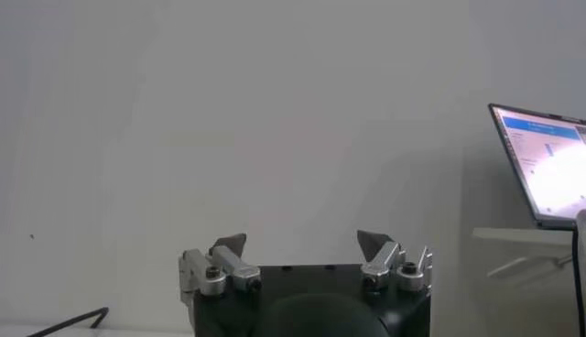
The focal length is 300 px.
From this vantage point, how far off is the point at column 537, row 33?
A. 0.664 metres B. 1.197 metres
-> A
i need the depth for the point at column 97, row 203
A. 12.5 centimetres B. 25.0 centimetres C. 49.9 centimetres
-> C
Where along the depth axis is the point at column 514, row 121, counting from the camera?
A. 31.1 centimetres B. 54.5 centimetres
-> B
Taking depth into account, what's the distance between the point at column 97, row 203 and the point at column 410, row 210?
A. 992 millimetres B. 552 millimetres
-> B
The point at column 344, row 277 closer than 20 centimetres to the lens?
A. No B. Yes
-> B
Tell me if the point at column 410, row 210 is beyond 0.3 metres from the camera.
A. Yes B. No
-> A
